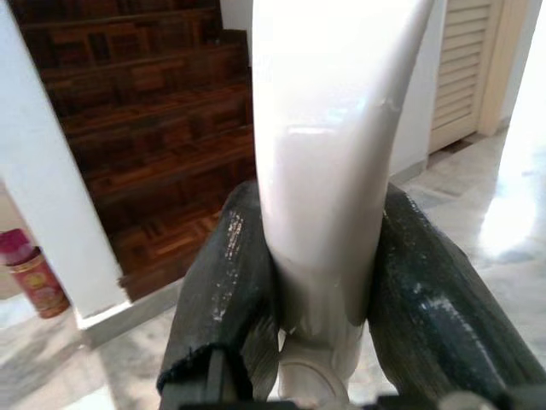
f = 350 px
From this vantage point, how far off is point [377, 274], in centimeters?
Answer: ~6.3 cm
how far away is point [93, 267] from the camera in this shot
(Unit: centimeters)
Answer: ~91.7 cm
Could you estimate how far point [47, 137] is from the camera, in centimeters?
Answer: ~80.3 cm
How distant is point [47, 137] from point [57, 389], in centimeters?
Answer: ~64.3 cm
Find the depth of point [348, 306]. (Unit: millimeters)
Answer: ~65 mm
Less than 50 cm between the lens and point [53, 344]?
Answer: nope
